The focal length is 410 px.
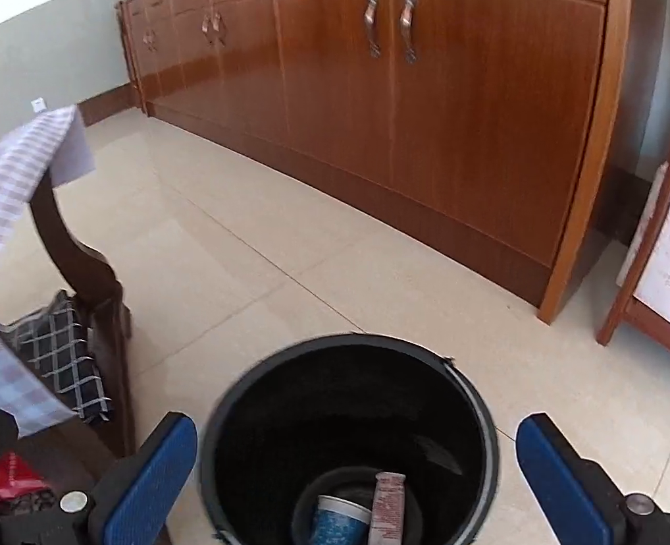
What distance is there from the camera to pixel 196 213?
1.09 meters

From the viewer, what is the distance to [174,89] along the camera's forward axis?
5.182ft

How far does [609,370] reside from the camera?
0.57m

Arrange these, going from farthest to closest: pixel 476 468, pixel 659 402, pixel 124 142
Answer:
pixel 124 142, pixel 659 402, pixel 476 468

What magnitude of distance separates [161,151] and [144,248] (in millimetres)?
763

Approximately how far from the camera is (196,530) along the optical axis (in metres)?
0.44

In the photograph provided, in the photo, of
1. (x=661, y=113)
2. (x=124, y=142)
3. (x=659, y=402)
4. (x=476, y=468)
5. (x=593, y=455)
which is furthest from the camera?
(x=124, y=142)

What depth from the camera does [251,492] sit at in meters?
0.35

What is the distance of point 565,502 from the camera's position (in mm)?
69

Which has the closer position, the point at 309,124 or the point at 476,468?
the point at 476,468

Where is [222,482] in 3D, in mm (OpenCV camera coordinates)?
(-95, 169, 290)

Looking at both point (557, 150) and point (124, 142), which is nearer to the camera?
point (557, 150)

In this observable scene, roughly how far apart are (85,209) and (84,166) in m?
0.79

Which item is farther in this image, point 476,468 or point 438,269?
point 438,269

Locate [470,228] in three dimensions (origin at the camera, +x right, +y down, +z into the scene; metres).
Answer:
(0.260, -0.087, 0.744)

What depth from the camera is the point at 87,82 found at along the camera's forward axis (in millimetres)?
2110

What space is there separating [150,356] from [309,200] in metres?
0.58

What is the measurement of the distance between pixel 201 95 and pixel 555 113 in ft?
4.25

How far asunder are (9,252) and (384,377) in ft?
4.59

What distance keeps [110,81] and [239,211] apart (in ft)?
6.78

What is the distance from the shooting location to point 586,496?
0.204 ft

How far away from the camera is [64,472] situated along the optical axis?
0.30 metres

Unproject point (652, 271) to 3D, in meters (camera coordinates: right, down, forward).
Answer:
(0.517, -0.011, 0.512)
